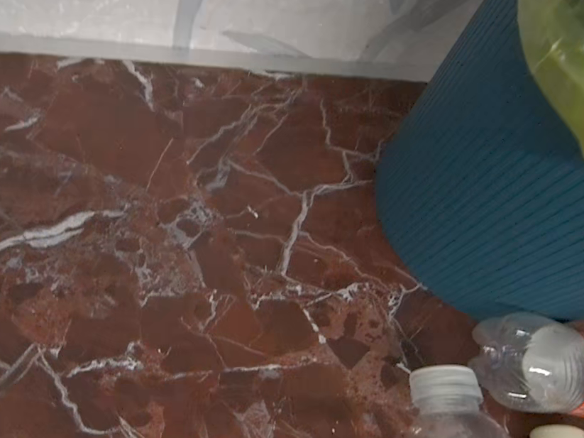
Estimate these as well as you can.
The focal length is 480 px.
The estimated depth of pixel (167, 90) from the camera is 45.8 centimeters.
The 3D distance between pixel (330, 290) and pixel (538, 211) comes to 14.4 centimeters.
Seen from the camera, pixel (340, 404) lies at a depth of 37.6 centimeters.
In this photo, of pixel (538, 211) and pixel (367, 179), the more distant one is pixel (367, 179).
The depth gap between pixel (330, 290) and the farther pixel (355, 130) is 8.9 centimeters.
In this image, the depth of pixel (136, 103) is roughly 43.9 centimeters.
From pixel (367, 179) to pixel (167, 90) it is 20.2 centimeters.
